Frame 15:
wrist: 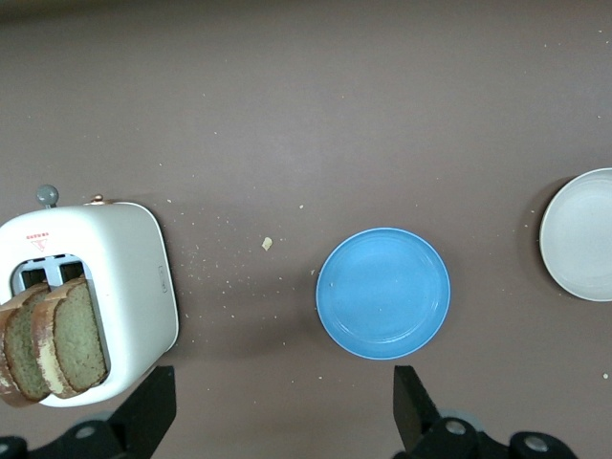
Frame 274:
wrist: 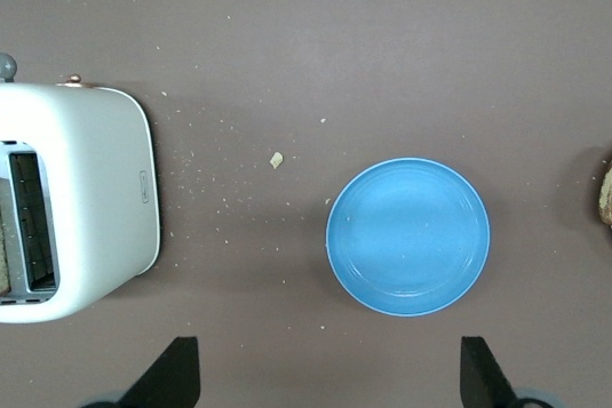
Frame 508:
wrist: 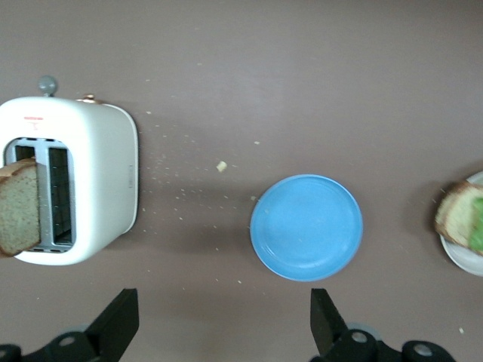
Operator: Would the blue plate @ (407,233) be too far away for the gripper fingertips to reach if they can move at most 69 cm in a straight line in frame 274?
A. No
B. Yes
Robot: A. No
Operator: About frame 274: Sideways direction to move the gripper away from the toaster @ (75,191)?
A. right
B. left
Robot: A. right
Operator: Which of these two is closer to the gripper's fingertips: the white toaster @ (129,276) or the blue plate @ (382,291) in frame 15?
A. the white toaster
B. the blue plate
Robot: A. the white toaster
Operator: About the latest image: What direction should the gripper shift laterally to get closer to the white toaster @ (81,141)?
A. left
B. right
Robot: A. left
